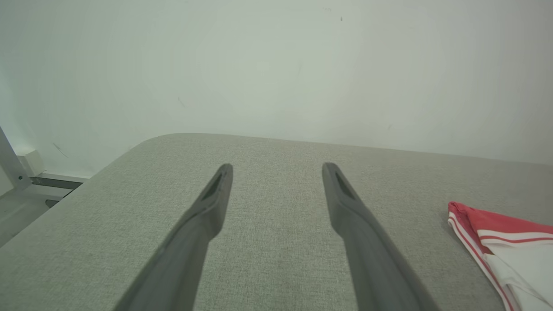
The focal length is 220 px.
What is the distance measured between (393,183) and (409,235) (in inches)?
4.07

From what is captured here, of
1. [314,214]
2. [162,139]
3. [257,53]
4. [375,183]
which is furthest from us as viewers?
[257,53]

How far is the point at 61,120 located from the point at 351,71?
34.55 inches

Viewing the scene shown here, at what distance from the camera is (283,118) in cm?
61.9

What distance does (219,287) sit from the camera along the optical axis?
0.186 m

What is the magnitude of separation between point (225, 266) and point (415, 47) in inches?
24.38

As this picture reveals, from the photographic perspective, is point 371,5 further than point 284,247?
Yes

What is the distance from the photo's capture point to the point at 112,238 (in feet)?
0.741

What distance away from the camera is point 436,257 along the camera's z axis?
21.7 cm

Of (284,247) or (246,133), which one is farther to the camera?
(246,133)

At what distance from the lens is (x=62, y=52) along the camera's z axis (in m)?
0.575

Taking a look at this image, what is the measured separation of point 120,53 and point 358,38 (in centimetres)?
60.7

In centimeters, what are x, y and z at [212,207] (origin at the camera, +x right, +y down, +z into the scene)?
(-2.4, 1.9, 8.1)

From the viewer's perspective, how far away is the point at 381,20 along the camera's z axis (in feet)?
1.662

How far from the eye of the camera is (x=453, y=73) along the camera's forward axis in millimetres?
544

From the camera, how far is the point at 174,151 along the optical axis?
410 millimetres

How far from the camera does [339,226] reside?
8.6cm

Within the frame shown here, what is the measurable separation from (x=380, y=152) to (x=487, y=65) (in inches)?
15.58

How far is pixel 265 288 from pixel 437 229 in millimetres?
210

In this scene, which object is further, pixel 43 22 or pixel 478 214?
pixel 43 22

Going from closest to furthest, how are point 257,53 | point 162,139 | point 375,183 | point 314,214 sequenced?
point 314,214
point 375,183
point 162,139
point 257,53

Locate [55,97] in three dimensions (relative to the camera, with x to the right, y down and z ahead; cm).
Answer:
(-66.8, -17.6, 63.1)

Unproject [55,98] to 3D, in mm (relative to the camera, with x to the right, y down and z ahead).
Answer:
(-668, -174, 631)
